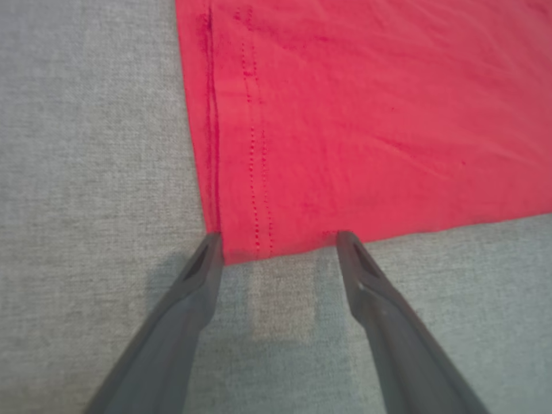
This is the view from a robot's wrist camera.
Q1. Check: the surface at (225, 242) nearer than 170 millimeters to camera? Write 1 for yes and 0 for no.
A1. 1

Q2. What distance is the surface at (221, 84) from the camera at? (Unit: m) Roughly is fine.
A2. Depth: 0.12 meters.

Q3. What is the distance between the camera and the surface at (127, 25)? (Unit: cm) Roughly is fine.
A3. Maybe 12 centimeters.

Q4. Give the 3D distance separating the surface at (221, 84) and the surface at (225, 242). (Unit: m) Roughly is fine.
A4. About 0.06 meters.

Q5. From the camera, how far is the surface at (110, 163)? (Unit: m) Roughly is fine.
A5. Looks like 0.10 meters.

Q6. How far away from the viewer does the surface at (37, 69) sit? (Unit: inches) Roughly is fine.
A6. Around 4 inches.

